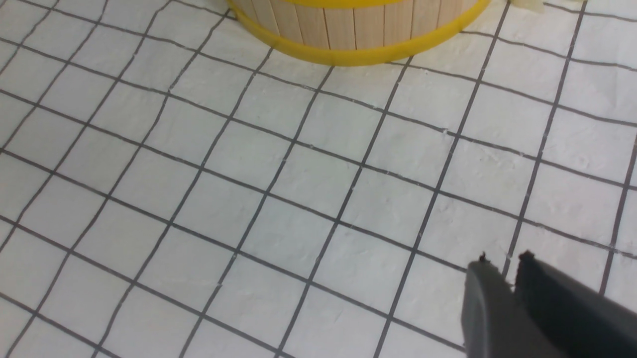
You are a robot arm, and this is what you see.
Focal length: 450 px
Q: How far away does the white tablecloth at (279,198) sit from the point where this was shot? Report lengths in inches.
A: ~11.0 inches
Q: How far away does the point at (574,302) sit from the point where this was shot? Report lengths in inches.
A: ~3.5 inches
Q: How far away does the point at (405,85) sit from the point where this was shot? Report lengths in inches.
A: ~11.9 inches
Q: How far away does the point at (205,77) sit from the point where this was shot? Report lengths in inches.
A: ~12.9 inches
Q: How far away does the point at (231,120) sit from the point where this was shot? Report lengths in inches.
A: ~12.2 inches
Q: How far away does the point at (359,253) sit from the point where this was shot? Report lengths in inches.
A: ~10.2 inches
